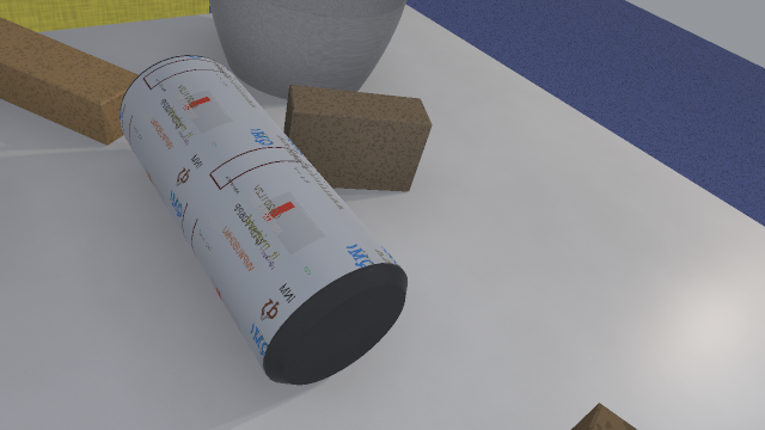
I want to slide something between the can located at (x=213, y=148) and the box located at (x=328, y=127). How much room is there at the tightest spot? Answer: Approximately 0.6 centimeters.
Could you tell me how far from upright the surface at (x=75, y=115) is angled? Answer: Approximately 0 deg.
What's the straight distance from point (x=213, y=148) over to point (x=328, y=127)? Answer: Approximately 6.4 centimeters.
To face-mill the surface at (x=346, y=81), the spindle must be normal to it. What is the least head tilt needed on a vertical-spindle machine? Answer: Approximately 72 deg.
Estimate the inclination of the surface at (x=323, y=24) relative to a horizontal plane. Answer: Approximately 86 deg.
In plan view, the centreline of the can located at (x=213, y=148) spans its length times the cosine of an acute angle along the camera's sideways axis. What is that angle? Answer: Approximately 53 deg.
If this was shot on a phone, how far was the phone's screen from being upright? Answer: Approximately 41 deg.
